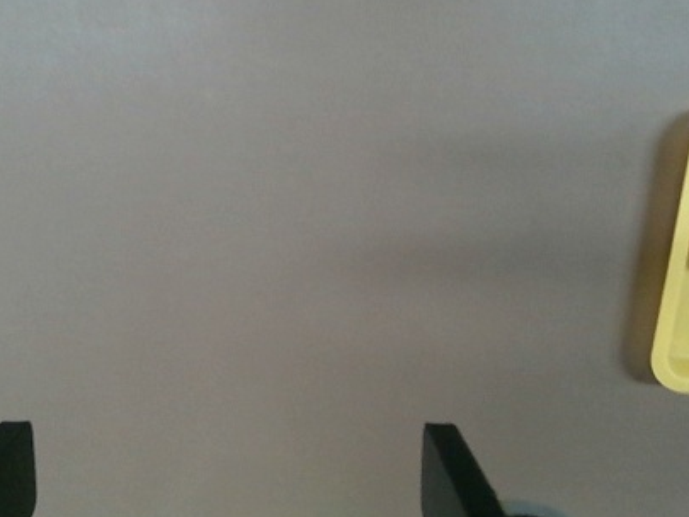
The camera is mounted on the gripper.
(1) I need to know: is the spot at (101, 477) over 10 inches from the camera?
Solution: yes
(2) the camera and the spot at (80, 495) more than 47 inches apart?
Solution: no
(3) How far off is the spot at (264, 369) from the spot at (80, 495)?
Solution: 9 inches
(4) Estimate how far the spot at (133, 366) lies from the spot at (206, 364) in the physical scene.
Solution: 3 inches
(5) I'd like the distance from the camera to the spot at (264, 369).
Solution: 25 inches
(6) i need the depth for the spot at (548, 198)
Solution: 24 inches
